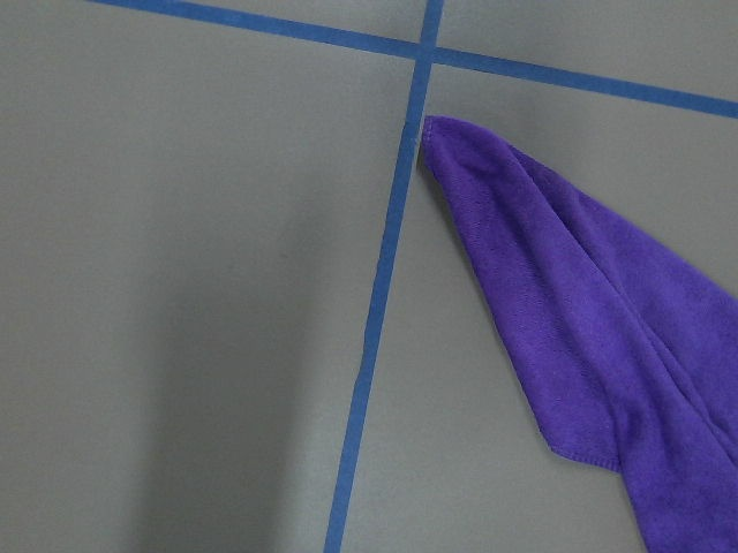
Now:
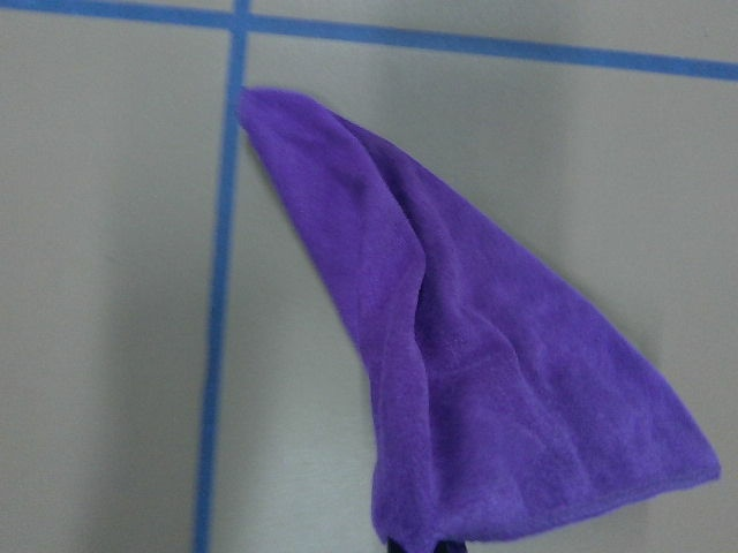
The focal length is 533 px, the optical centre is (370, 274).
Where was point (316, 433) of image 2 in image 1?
[456, 434]
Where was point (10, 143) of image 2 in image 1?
[203, 141]
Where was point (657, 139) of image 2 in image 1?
out of view
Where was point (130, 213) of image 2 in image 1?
[307, 216]
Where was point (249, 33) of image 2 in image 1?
[432, 64]
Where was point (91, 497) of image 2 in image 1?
[243, 472]
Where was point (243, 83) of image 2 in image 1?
[422, 108]
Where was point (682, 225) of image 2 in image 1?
out of view
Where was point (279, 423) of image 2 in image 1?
[423, 421]
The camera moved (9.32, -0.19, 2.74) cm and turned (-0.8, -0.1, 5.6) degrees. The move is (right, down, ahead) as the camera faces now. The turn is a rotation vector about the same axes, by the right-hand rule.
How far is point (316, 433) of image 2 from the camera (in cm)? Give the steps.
Match in image 1: (456, 434)
Lens distortion: small
With the camera's turn undone = (456, 434) rotated by (0.8, 0.1, -5.6) degrees = (471, 417)
Disparity in x = 471 − 316 = 155 px
Pixels from centre = 471 − 370 = 101 px
Depth = (focal length × move right − pixels from centre × move ahead) ÷ disparity = (533 × 9.32 − 101 × 2.74) ÷ 155 = (4967.56 − 276.74) ÷ 155 = 4690.82 ÷ 155 = 30.3 cm
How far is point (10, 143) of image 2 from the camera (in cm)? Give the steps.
Match in image 1: (203, 141)
Lens distortion: small
With the camera's turn undone = (203, 141) rotated by (0.8, 0.1, -5.6) degrees = (191, 150)
Disparity in x = 191 − 10 = 181 px
Pixels from centre = 191 − 370 = -179 px
Depth = (focal length × move right − pixels from centre × move ahead) ÷ disparity = (533 × 9.32 − (-179) × 2.74) ÷ 181 = (4967.56 − (-490.46)) ÷ 181 = 5458.02 ÷ 181 = 30.2 cm
